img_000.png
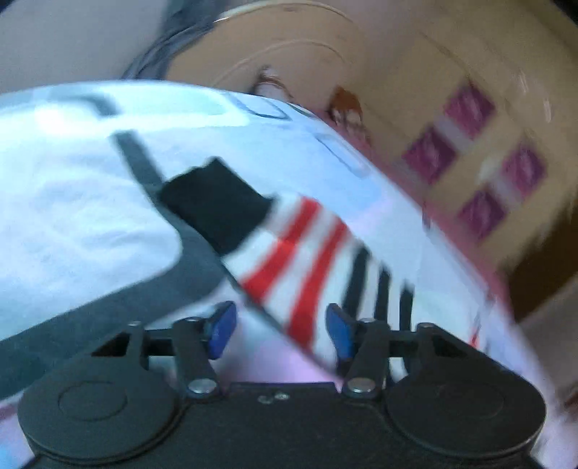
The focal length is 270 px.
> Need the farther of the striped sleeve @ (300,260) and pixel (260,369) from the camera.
the striped sleeve @ (300,260)
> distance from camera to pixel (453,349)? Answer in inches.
3 in
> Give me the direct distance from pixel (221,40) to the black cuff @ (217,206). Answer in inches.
30 in
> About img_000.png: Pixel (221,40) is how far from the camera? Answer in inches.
25 in
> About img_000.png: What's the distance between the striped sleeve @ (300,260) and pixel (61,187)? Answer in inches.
7 in
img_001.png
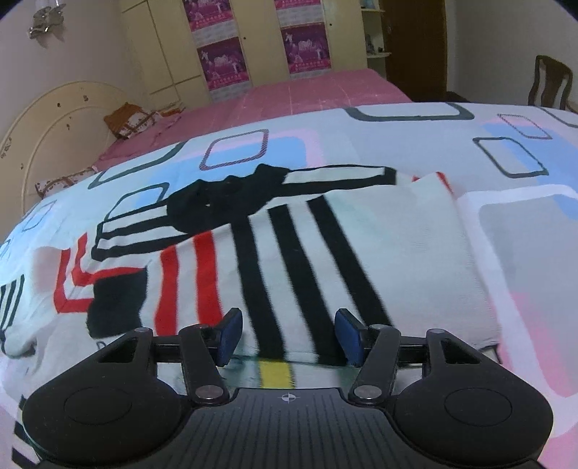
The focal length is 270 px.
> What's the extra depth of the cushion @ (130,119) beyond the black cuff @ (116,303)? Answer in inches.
51 in
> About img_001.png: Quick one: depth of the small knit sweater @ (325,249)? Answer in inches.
8 in
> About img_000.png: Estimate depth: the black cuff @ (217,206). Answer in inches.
8 in
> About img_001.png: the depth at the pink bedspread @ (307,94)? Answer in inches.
51 in
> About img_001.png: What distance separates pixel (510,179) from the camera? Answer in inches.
10 in
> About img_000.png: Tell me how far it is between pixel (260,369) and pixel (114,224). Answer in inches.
5 in
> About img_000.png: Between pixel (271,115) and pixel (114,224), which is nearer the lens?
pixel (114,224)
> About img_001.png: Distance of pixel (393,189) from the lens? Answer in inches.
10 in
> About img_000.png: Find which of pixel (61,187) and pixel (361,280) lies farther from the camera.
pixel (361,280)
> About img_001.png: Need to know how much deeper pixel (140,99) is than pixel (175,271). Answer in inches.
63 in
